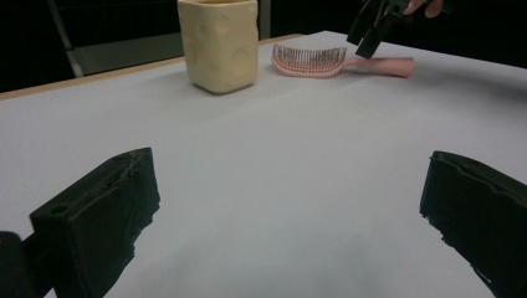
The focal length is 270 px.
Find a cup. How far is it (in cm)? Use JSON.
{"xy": [216, 21], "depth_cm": 30.9}
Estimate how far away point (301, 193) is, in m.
0.212
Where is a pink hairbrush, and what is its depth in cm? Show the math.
Location: (305, 63)
Endpoints: (272, 60), (412, 65)
Size in pixels = sqrt((412 - 272)^2 + (65 - 60)^2) = 140 px
Real size ≈ 22.1 cm
Distance = focal length * real size / size in pixels = 270 * 22.1 / 140 = 42.6 cm
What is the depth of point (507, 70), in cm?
47.0
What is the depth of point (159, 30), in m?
1.684
